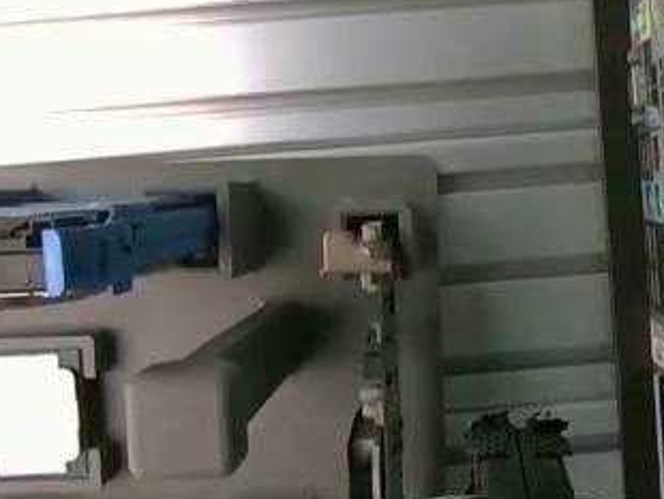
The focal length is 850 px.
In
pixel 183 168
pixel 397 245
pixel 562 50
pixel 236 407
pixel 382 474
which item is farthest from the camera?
pixel 183 168

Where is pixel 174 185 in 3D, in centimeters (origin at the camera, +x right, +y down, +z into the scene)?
(-6.6, -2.8, 37.4)

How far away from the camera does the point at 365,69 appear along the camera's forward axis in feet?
1.190

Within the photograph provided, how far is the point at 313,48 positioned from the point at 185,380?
181 mm

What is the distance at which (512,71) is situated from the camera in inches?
13.87

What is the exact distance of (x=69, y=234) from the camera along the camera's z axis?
0.709ft

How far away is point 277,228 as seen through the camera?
14.55 inches

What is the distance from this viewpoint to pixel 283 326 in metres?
0.353

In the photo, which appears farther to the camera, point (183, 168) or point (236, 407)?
point (183, 168)

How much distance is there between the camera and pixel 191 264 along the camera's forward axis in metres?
0.332

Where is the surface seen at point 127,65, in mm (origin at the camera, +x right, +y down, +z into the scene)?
(-87, -80, 380)

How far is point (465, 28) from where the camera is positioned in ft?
1.161

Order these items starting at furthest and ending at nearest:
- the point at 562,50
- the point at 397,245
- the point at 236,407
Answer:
1. the point at 562,50
2. the point at 397,245
3. the point at 236,407

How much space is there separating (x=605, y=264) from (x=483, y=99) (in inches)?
3.50

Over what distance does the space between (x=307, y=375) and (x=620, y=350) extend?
13.4 centimetres

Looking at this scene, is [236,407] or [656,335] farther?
[656,335]

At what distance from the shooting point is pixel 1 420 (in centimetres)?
37.5

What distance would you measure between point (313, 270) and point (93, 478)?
0.125 meters

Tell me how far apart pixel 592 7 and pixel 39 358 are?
270 mm

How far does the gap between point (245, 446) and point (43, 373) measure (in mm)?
157

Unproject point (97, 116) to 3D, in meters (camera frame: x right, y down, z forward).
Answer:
(-0.101, -0.058, 0.385)

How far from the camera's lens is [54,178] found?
0.382 meters
